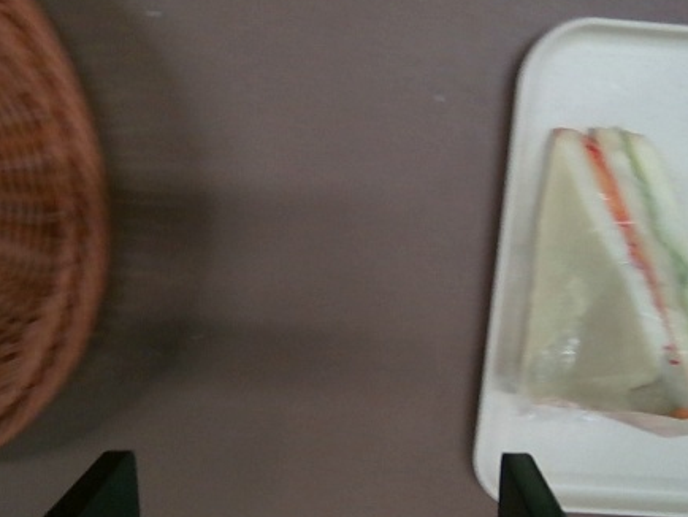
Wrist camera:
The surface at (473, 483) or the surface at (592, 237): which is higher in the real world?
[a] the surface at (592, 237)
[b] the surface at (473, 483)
a
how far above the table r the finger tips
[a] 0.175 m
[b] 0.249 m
a
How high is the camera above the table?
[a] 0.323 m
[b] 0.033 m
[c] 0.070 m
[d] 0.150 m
a
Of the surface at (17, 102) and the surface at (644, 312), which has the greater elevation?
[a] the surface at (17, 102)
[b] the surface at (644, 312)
b
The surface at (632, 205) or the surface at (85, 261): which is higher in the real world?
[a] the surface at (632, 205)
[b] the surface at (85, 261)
b
